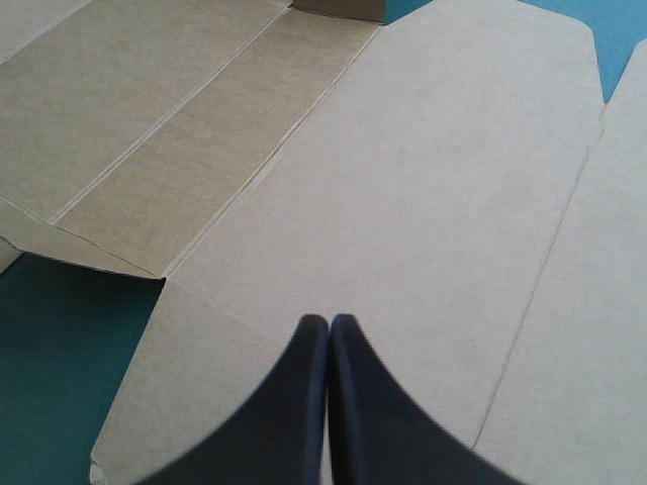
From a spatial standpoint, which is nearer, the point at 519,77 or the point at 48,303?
the point at 48,303

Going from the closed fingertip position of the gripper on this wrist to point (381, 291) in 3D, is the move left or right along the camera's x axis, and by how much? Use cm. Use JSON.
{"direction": "right", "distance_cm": 3.2}

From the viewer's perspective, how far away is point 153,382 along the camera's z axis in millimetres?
257

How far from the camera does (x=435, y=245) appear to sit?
0.30 metres

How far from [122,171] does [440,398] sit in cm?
24.6

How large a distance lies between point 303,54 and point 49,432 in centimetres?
31.6

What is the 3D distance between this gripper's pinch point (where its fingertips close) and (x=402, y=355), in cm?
15.1

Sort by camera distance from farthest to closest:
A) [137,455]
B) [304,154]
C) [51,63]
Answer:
[51,63], [304,154], [137,455]

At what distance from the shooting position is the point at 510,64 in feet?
1.31

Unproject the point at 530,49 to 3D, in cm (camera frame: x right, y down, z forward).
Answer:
(16.9, -13.9, 41.1)

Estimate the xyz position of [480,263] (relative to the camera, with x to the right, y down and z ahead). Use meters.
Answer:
(0.093, 0.026, 0.294)

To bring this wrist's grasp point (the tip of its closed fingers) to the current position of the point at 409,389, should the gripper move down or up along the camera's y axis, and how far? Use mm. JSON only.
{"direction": "down", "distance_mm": 54}

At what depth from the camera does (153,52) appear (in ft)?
1.37

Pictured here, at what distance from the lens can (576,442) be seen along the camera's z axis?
0.24 meters

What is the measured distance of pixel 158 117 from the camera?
37.1cm

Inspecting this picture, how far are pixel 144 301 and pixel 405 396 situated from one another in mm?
232

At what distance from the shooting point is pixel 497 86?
0.39 metres

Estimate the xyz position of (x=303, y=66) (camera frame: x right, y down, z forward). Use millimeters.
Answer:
(-15, -124, 404)

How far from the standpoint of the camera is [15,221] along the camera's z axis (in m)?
0.29

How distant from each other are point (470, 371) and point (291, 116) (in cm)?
21.5

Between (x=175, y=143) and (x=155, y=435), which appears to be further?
(x=175, y=143)

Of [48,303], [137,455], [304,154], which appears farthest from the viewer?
[304,154]

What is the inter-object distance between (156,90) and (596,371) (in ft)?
1.14

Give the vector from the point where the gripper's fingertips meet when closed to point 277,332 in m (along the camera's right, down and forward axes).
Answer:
(-0.026, 0.030, 0.149)

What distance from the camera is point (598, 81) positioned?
1.263 feet

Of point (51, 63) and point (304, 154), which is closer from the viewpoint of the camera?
point (304, 154)

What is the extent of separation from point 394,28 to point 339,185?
18.2cm
